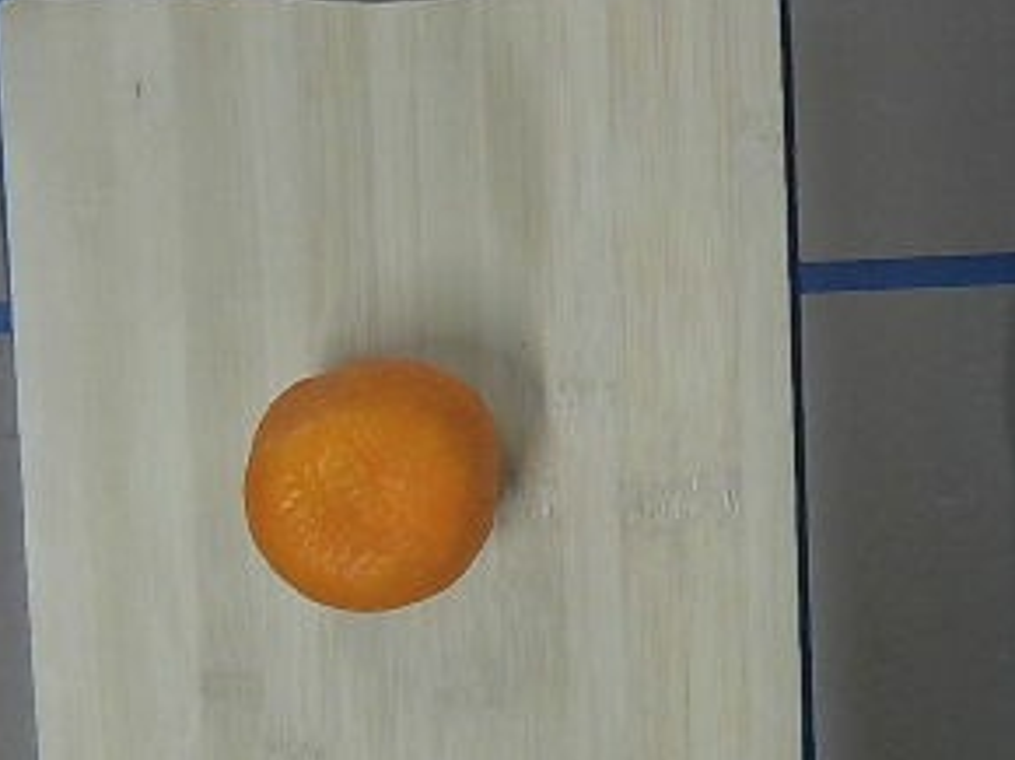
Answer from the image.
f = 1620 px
Jaw opening for the orange located at x=372, y=478? Measure in centimeters. Leave out the unit.
7.0
